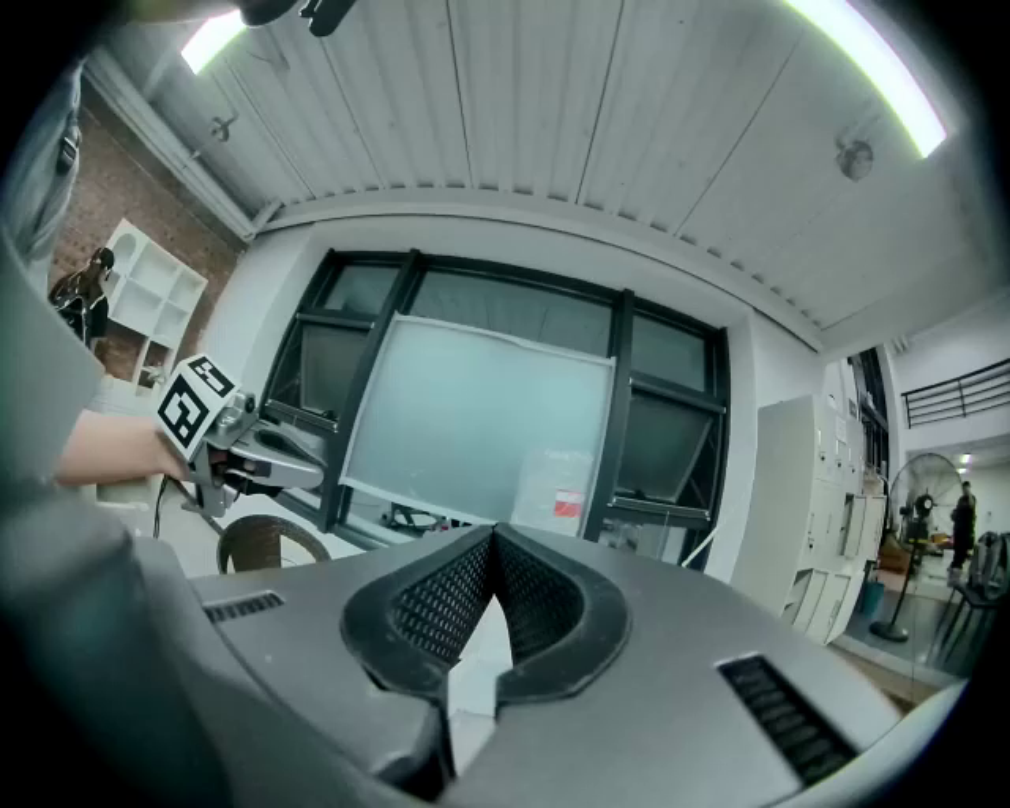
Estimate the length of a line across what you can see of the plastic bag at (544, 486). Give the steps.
True size ≈ 26.3 cm
Edge pixels: (520, 481), (586, 496)
Size in the image = sqrt((586 - 520)^2 + (496 - 481)^2) = 68 px
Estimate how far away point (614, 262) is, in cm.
138.8
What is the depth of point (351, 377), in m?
1.56
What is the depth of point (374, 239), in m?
1.58
